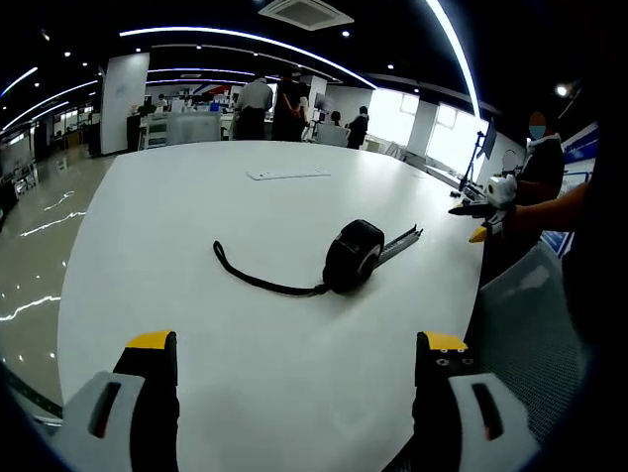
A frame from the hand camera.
The distance between the lens and the spot at pixel [388, 302] is 26.5 centimetres.
The segment joining the spot at pixel [267, 184] and the spot at pixel [409, 340] has a length of 46.8 centimetres.
Of the spot at pixel [409, 340] and the spot at pixel [170, 139], the camera is farther from the spot at pixel [170, 139].
Looking through the camera, the spot at pixel [277, 260] is about 28.9 centimetres away.
